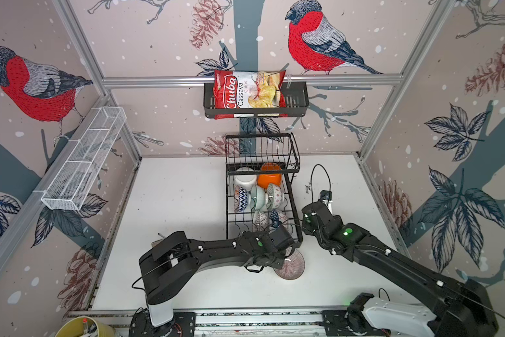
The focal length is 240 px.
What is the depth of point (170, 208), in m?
1.04
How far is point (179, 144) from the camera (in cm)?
122.7
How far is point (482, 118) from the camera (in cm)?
64.5
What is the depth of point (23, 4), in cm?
68.1
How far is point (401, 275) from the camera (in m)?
0.47
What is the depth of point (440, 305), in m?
0.42
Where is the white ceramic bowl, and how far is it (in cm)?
(246, 177), 104.0 cm
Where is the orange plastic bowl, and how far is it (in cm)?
(263, 180), 103.6 cm
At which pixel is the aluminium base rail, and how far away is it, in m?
(268, 333), 0.735 m
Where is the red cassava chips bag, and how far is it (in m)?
(232, 90), 0.896 m
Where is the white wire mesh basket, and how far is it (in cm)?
(70, 187), 71.7 cm
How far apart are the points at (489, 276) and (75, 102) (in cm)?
137.6
